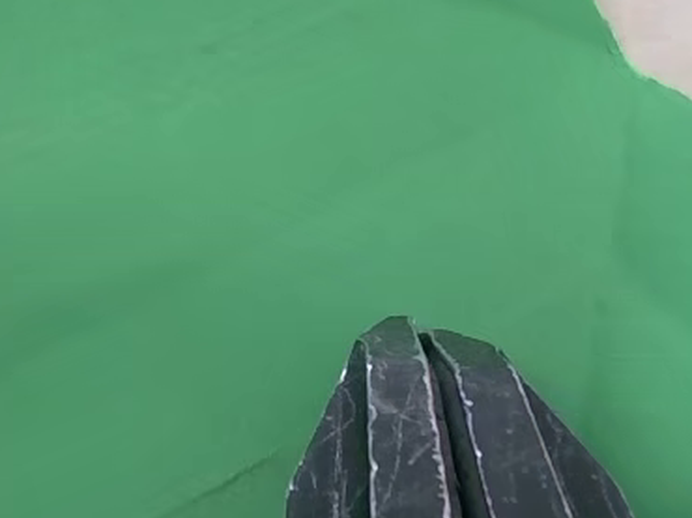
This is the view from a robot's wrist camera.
estimated 3D distance, the spot at pixel (399, 98) to the spot at pixel (597, 285) ... 49 millimeters
the spot at pixel (590, 393) distance from viewpoint ... 101 millimeters
farther object (the spot at pixel (618, 412) | the spot at pixel (216, 118)) ... the spot at pixel (216, 118)
the spot at pixel (590, 393) ↔ the spot at pixel (292, 47) distance ... 83 millimeters
distance to the spot at pixel (292, 47) minus distance to the spot at pixel (597, 285) ... 33 millimeters
distance camera to the spot at pixel (399, 98) ... 130 millimeters
